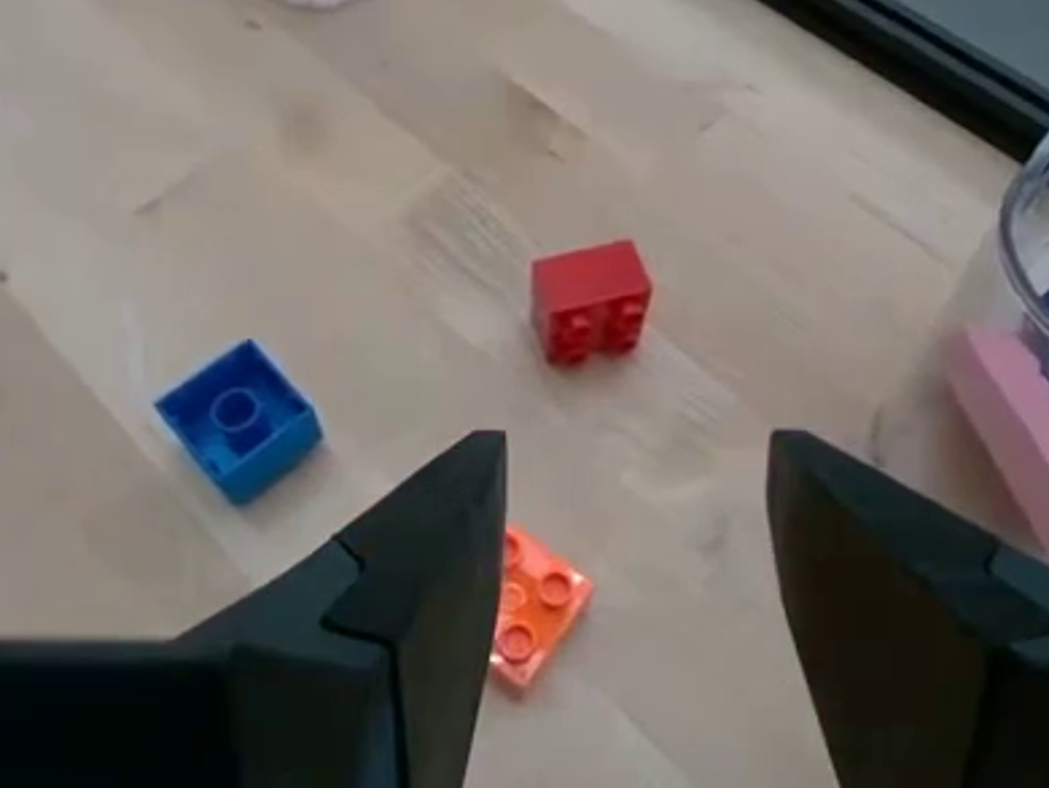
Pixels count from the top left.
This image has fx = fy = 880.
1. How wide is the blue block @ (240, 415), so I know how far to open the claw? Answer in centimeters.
3.3 centimetres
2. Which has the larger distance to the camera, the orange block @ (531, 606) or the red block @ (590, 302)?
the red block
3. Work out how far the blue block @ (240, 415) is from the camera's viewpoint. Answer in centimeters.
24.8 centimetres
